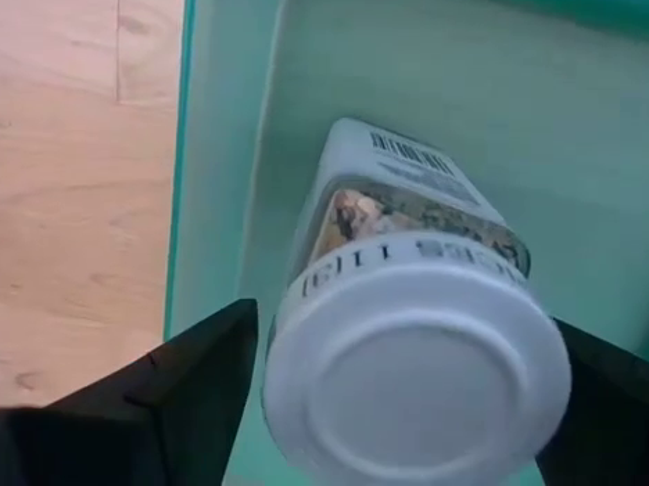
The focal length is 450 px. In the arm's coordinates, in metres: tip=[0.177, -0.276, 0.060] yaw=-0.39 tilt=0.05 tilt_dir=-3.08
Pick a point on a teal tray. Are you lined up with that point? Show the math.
Teal tray: at (221, 195)
Spot straight below the gripper: (377, 315)
Error right in the picture: about -0.056 m
Error up in the picture: about 0.010 m
Picture right, in the arm's axes = (cos(yaw), sin(yaw)) = (cos(-0.39), sin(-0.39)) = (0.925, -0.380)
Picture up, in the arm's axes = (-sin(yaw), cos(yaw)) = (0.380, 0.925)
Move = error right * picture right + error up * picture up = -0.056 * (0.925, -0.380) + 0.010 * (0.380, 0.925) = (-0.048, 0.031) m
Goal = tip + move = (0.177, -0.276) + (-0.048, 0.031) = (0.129, -0.245) m
Distance to move = sqrt((-0.048)^2 + 0.031^2) = 0.057 m
Lined up (within 0.02 m)? 0.057 >= 0.02, so no
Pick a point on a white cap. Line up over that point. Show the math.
White cap: at (415, 375)
Spot straight below the gripper: (377, 315)
Error right in the picture: about 0.003 m
Error up in the picture: about 0.015 m (measured in the arm's xy plane; from this camera angle, the point appears below the landing spot)
Picture right, in the arm's axes = (cos(yaw), sin(yaw)) = (cos(-0.39), sin(-0.39)) = (0.925, -0.380)
Picture up, in the arm's axes = (-sin(yaw), cos(yaw)) = (0.380, 0.925)
Move = error right * picture right + error up * picture up = 0.003 * (0.925, -0.380) + 0.015 * (0.380, 0.925) = (0.008, 0.013) m
Goal = tip + move = (0.177, -0.276) + (0.008, 0.013) = (0.185, -0.263) m
Distance to move = sqrt(0.008^2 + 0.013^2) = 0.015 m
Lined up to begin with (within 0.02 m)? 0.015 < 0.02, so yes
